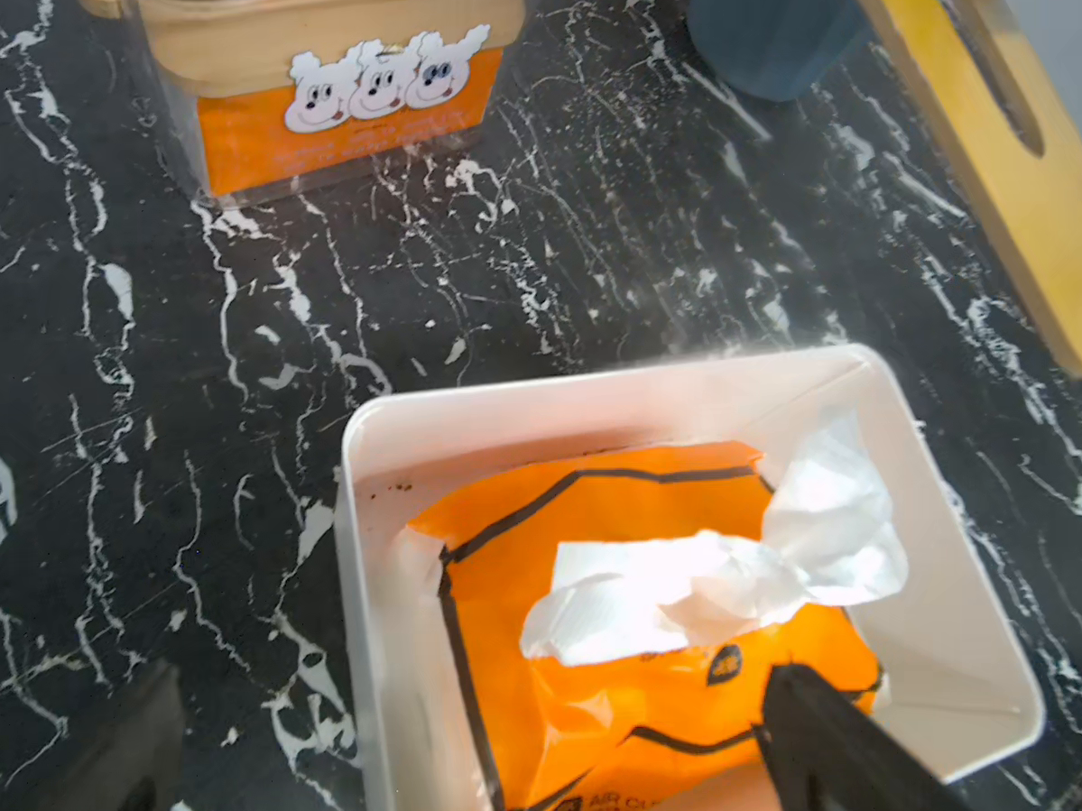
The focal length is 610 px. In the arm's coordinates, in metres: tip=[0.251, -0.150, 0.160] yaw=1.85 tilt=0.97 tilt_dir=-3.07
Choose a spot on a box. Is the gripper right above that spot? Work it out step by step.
Box: at (509, 418)
Going straight down, the gripper lands at: (366, 688)
Error right in the image: about 0.032 m
Error up in the image: about 0.075 m
Image right, in the arm's axes = (cos(yaw), sin(yaw)) = (cos(1.85), sin(1.85)) = (-0.276, 0.961)
Image up, in the arm's axes = (-sin(yaw), cos(yaw)) = (-0.961, -0.276)
Move = error right * image right + error up * image up = 0.032 * (-0.276, 0.961) + 0.075 * (-0.961, -0.276) = (-0.081, 0.010) m
Target = tip + move = (0.251, -0.150) + (-0.081, 0.010) = (0.170, -0.140) m
Length of the move = sqrt((-0.081)^2 + 0.010^2) = 0.082 m
Lined up (within 0.02 m)? 0.082 >= 0.02, so no
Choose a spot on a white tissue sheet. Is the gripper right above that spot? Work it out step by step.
White tissue sheet: at (641, 594)
Going straight down, the gripper lands at: (366, 688)
Error right in the image: about 0.056 m
Error up in the image: about 0.020 m
Image right, in the arm's axes = (cos(yaw), sin(yaw)) = (cos(1.85), sin(1.85)) = (-0.276, 0.961)
Image up, in the arm's axes = (-sin(yaw), cos(yaw)) = (-0.961, -0.276)
Move = error right * image right + error up * image up = 0.056 * (-0.276, 0.961) + 0.020 * (-0.961, -0.276) = (-0.035, 0.048) m
Target = tip + move = (0.251, -0.150) + (-0.035, 0.048) = (0.216, -0.102) m
Length of the move = sqrt((-0.035)^2 + 0.048^2) = 0.059 m
Lined up (within 0.02 m)? 0.059 >= 0.02, so no
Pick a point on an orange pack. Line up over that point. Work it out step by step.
Orange pack: at (599, 737)
Going straight down, the gripper lands at: (366, 688)
Error right in the image: about 0.049 m
Error up in the image: about -0.010 m
Image right, in the arm's axes = (cos(yaw), sin(yaw)) = (cos(1.85), sin(1.85)) = (-0.276, 0.961)
Image up, in the arm's axes = (-sin(yaw), cos(yaw)) = (-0.961, -0.276)
Move = error right * image right + error up * image up = 0.049 * (-0.276, 0.961) + (-0.010) * (-0.961, -0.276) = (-0.004, 0.050) m
Target = tip + move = (0.251, -0.150) + (-0.004, 0.050) = (0.247, -0.100) m
Length of the move = sqrt((-0.004)^2 + 0.050^2) = 0.050 m
Lined up already (within 0.02 m)? 0.050 >= 0.02, so no
